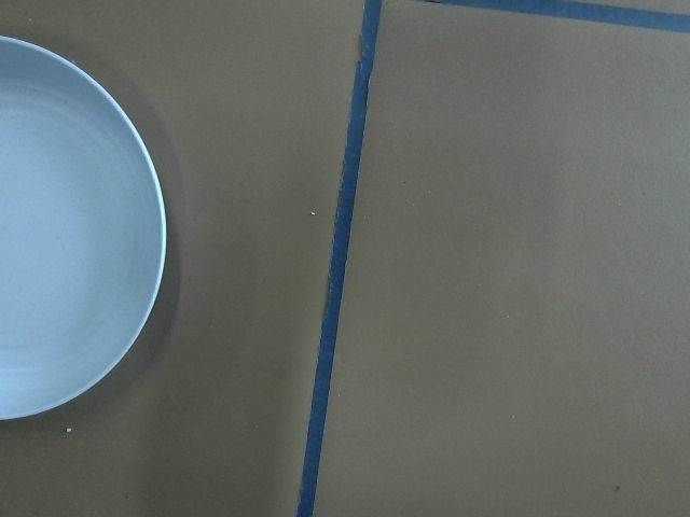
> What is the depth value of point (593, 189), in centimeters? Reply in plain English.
Point (593, 189) appears at a camera distance of 30.5 centimetres.
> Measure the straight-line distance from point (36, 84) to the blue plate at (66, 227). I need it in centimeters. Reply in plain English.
distance from point (36, 84) to the blue plate at (66, 227) is roughly 8.8 centimetres
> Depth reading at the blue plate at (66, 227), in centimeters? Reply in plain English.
Relative to the camera, the blue plate at (66, 227) sits at a depth of 31.2 centimetres.
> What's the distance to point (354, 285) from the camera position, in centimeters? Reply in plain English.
Measured from the camera, point (354, 285) is 31.4 centimetres away.
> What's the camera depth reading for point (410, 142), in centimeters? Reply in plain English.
From where the picture was taken, point (410, 142) is about 30.7 centimetres away.
